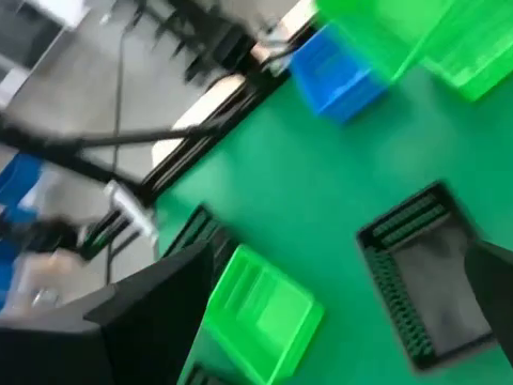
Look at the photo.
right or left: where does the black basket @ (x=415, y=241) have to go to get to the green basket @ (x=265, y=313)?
left
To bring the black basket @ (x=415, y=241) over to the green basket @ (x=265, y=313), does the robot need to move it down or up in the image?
down
